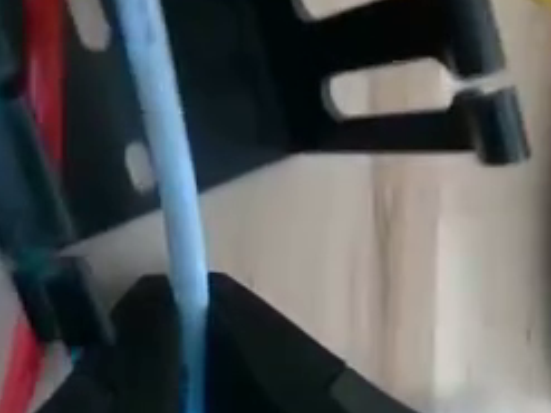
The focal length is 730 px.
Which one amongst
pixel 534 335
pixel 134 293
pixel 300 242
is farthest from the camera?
pixel 534 335

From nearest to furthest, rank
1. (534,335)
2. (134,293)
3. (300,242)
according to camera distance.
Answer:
1. (134,293)
2. (300,242)
3. (534,335)

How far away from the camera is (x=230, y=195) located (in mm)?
112

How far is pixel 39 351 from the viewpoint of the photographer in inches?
3.79

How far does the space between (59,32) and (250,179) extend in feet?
0.123

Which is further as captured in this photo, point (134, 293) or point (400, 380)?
point (400, 380)

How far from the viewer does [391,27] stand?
95mm

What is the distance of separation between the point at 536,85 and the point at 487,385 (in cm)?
5.3

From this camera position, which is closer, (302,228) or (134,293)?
(134,293)

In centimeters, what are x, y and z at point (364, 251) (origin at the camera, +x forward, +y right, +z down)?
(12.3, 1.4, 0.7)

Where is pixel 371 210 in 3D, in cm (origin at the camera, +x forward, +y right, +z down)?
(12.3, 1.5, 0.1)

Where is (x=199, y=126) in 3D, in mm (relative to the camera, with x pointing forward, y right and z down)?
(107, -11, -12)

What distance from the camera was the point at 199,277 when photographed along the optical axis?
0.095m

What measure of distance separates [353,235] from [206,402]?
0.041 meters

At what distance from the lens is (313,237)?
0.389ft

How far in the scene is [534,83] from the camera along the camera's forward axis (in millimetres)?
139

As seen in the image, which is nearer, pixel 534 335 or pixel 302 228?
pixel 302 228

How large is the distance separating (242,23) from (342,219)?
35 millimetres

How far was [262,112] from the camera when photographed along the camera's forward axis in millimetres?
113

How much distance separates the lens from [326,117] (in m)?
0.110

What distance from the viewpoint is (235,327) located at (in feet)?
0.284

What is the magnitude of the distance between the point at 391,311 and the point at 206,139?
4.3 centimetres

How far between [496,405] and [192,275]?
68mm
